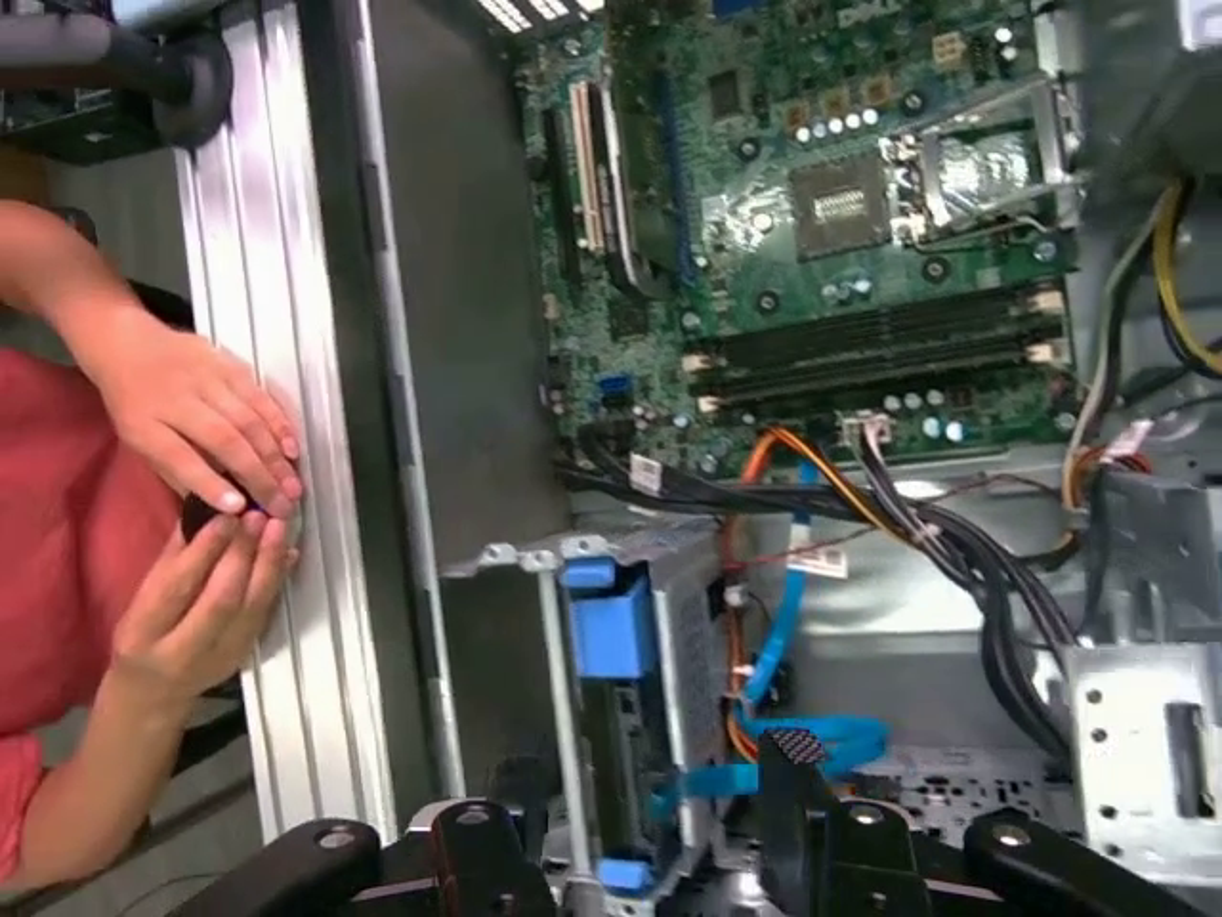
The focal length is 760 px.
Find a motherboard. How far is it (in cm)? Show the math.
Position in the image: (753, 266)
Opposite edges: (540, 246), (1052, 209)
Size in pixels = √((1052 - 540)² + (246 - 209)²) = 513 px
True size ≈ 24.3 cm
Depth = focal length × true size / size in pixels = 760 × 24.3 / 513 = 36.0 cm
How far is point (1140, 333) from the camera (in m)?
0.311
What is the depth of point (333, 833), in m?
0.104
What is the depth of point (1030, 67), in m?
0.315
